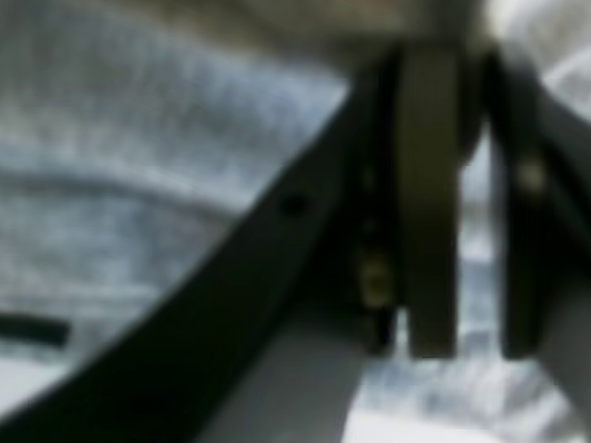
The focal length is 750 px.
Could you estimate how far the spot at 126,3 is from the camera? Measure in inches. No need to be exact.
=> Approx. 5in.
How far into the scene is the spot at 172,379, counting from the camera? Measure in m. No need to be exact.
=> Approx. 0.07m.
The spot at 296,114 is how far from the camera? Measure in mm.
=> Approx. 133mm.
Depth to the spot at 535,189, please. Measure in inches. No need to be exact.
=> Approx. 3in.
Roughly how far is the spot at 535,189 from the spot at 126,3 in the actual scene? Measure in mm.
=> Approx. 77mm.
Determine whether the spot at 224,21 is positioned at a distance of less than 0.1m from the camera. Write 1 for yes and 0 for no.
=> 0
